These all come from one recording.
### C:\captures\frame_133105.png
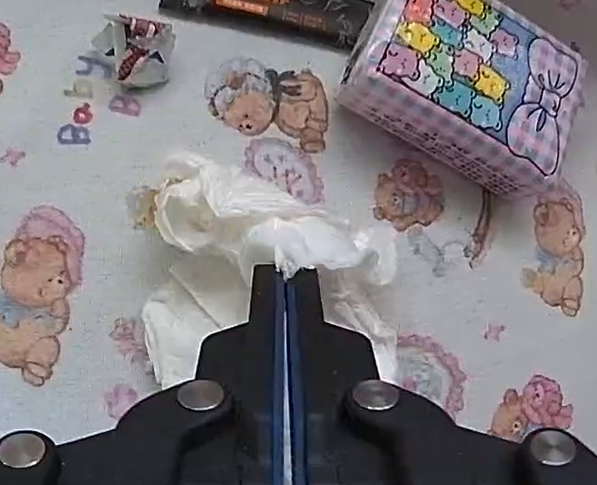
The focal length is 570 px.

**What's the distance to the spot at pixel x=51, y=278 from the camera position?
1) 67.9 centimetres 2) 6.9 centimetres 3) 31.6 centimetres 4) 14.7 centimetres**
4)

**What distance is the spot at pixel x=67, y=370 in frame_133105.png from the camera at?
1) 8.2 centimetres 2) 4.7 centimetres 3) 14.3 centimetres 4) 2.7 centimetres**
3)

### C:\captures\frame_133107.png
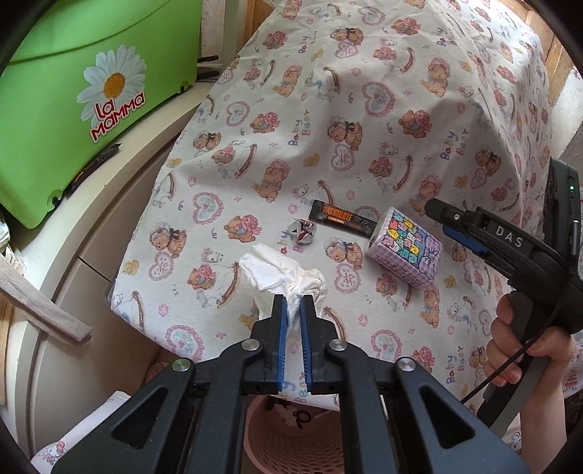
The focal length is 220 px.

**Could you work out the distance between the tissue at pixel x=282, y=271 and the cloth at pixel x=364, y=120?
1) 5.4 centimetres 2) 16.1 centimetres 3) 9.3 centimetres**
2)

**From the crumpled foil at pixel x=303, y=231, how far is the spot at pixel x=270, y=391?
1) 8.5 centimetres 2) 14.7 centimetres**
2)

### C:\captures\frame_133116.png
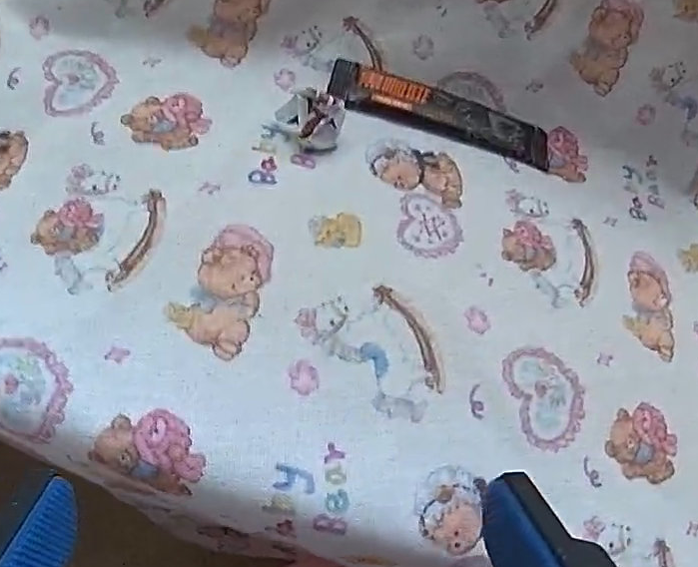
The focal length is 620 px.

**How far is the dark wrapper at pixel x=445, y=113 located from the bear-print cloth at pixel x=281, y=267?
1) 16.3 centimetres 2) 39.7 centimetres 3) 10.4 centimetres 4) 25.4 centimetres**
3)

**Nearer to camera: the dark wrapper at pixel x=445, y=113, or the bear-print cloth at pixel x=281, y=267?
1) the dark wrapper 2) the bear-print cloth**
2)

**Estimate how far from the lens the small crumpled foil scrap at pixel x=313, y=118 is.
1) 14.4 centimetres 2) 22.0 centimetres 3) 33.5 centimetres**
2)

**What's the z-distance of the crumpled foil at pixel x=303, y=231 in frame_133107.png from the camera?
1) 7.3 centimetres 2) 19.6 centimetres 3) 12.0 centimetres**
2)

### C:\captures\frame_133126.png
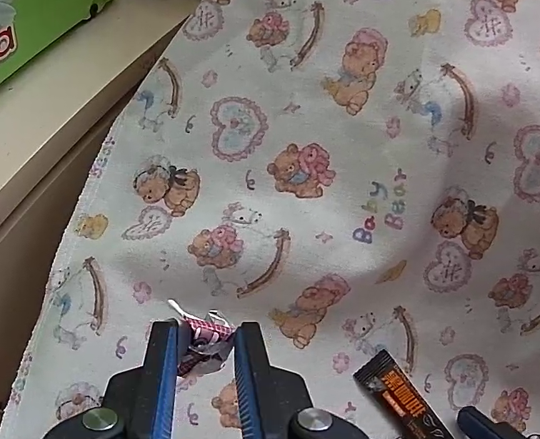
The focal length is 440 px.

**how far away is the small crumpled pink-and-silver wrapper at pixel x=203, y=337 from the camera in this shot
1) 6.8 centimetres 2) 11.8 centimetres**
2)

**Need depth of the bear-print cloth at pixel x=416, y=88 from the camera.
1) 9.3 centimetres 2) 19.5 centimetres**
2)

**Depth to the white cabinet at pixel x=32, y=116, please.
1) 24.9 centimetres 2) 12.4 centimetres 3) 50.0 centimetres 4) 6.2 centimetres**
1)

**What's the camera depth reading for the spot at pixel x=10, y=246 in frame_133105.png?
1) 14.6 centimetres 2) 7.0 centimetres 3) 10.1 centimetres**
1)

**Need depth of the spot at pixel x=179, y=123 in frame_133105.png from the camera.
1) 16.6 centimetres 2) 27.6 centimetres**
1)

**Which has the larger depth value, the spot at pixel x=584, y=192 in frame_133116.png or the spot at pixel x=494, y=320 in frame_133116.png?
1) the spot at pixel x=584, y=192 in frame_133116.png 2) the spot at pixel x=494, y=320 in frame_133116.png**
1)

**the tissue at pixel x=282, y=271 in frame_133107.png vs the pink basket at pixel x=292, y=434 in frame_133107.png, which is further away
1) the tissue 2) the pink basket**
2)

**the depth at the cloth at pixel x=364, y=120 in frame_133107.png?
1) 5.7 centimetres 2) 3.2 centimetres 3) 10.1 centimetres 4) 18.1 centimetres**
4)

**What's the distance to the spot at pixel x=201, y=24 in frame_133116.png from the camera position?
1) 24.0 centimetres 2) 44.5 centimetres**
1)

